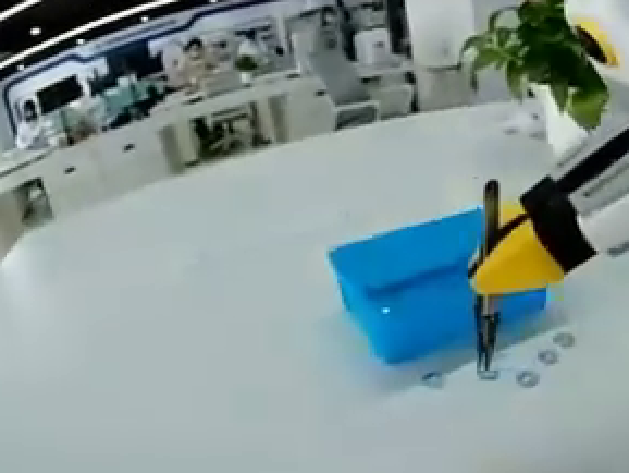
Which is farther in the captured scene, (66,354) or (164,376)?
(66,354)

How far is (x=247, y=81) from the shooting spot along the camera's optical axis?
4.22m

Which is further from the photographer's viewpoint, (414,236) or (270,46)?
(270,46)

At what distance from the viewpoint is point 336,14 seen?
16.486 feet

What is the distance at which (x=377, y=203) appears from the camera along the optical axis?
651 mm

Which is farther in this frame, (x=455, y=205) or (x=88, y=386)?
(x=455, y=205)

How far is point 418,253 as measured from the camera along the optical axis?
437mm

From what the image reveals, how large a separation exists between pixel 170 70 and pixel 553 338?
518.6cm

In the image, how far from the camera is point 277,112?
9.847ft

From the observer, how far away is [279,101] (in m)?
2.92

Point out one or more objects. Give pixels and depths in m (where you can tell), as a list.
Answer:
- tweezers [486, 306]: 0.239 m
- potted plant [538, 53]: 0.643 m
- washers [488, 376]
- container [421, 297]

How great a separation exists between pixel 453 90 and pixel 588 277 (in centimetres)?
288.5

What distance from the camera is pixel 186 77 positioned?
15.627 feet

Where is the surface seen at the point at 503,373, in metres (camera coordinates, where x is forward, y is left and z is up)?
(0.305, -0.139, -0.099)

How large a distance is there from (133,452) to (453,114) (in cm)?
107.2

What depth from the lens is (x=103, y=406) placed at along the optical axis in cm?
36.3

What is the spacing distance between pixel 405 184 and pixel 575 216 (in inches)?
20.88

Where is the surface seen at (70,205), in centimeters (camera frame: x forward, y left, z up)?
(245.9, 145.3, 21.3)
